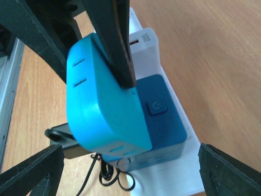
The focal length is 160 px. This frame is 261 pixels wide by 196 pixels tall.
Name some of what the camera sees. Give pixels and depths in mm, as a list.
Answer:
- plug [106, 106]: 64 mm

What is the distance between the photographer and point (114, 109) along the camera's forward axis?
6.9 centimetres

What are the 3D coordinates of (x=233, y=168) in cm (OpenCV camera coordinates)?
(4.2, 2.9, 6.4)

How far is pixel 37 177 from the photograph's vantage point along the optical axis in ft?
0.231

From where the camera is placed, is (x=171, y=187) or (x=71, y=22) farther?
(x=171, y=187)

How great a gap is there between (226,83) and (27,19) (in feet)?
0.734

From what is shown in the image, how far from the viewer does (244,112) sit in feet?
0.615

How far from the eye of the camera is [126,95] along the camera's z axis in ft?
0.295

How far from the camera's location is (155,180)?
0.145 meters

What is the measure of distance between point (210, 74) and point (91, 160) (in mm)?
196

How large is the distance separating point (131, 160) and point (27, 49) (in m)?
0.355

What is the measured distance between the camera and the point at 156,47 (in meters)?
0.163

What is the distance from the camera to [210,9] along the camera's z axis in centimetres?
28.8

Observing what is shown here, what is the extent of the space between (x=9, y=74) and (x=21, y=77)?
0.109 feet

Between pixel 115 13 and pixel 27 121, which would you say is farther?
pixel 27 121

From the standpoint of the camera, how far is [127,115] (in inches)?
3.10

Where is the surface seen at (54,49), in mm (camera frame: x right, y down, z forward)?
(-37, -24, 80)

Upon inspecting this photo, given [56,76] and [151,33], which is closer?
[151,33]
